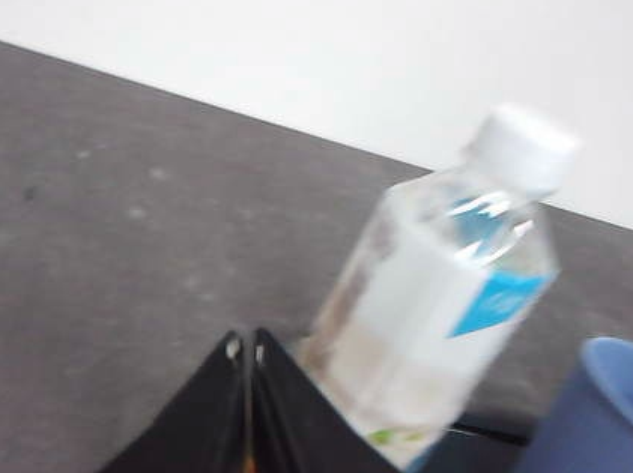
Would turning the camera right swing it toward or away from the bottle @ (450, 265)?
toward
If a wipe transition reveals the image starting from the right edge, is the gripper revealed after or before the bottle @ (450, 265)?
after
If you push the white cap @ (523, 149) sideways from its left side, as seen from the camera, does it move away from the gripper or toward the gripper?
away from the gripper
